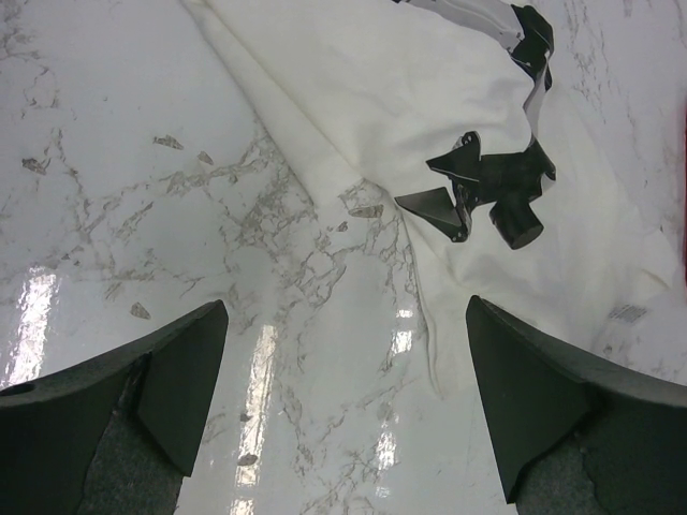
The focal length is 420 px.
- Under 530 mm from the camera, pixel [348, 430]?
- Yes.
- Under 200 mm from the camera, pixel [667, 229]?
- No.
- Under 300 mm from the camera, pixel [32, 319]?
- Yes.
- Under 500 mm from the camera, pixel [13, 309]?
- Yes.
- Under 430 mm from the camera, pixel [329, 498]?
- Yes.
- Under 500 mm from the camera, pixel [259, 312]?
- Yes.
